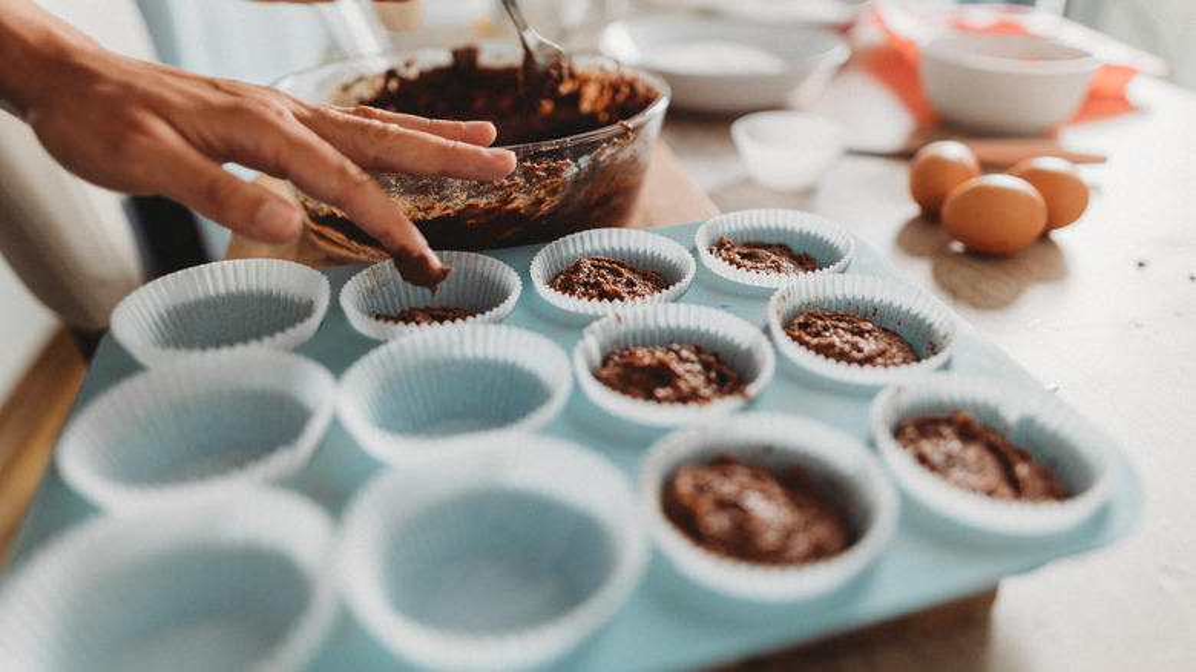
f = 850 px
To pick up the brown egg at <995, 214>, how wide is it across?
=> 0.045 m or so.
How far is the brown egg at <995, 214> from where the picture was taken?
=> Estimated at 0.490 m.
